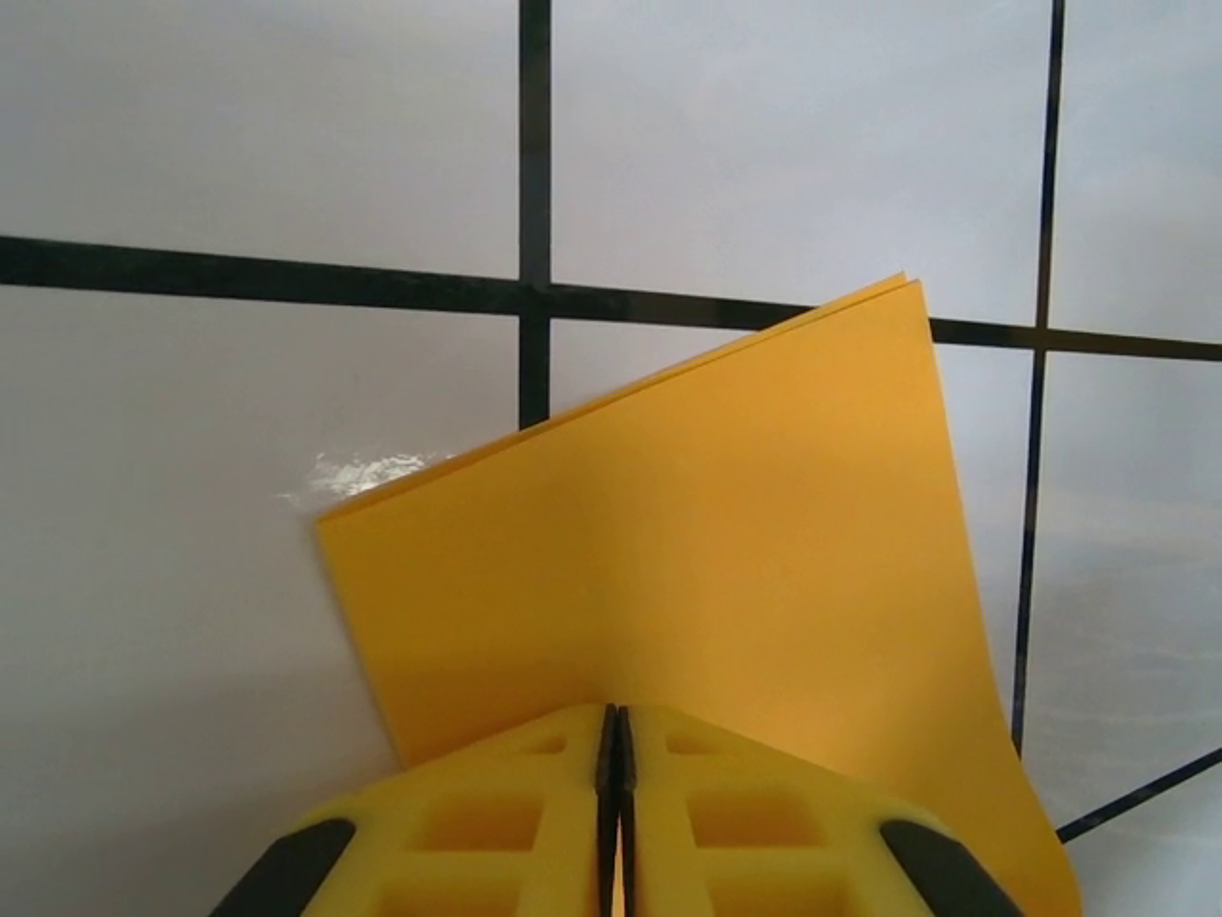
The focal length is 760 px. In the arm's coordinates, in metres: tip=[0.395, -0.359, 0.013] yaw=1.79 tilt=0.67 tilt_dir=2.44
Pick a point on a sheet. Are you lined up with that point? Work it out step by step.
Sheet: at (726, 535)
Going straight down, the gripper lands at: (608, 731)
Gap right in the picture ≈ 0.018 m
Gap up in the picture ≈ 0.024 m
Picture right, in the arm's axes = (cos(yaw), sin(yaw)) = (cos(1.79), sin(1.79)) = (-0.217, 0.976)
Picture up, in the arm's axes = (-sin(yaw), cos(yaw)) = (-0.976, -0.217)
Move = gap right · picture right + gap up · picture up = 0.018 · (-0.217, 0.976) + 0.024 · (-0.976, -0.217) = (-0.027, 0.012) m
New position = tip + move = (0.395, -0.359) + (-0.027, 0.012) = (0.368, -0.347) m
Length of the move = √((-0.027)² + 0.012²) = 0.030 m
Lined up (within 0.02 m)? 0.030 ≥ 0.02, so no
